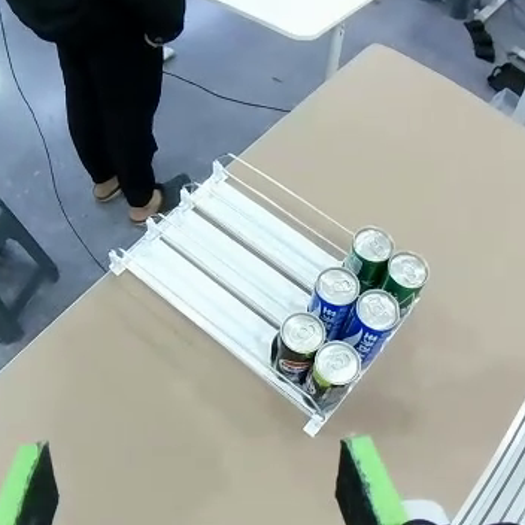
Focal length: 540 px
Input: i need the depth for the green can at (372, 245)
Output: 62.7 cm
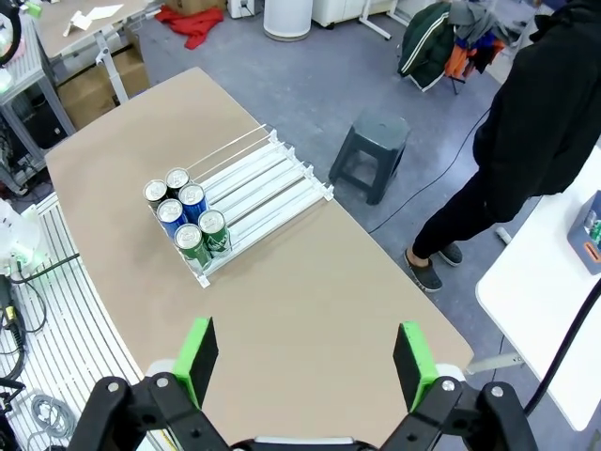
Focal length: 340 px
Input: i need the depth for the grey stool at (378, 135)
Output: 154.8 cm
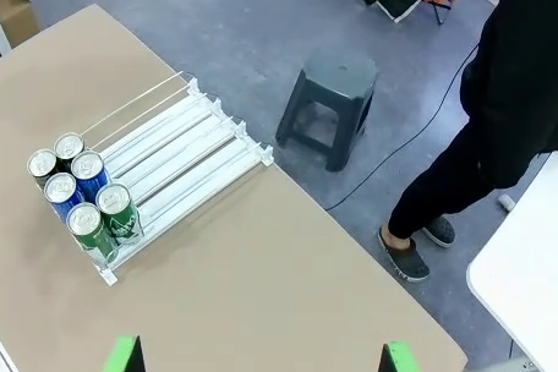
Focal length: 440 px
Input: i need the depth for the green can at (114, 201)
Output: 61.9 cm
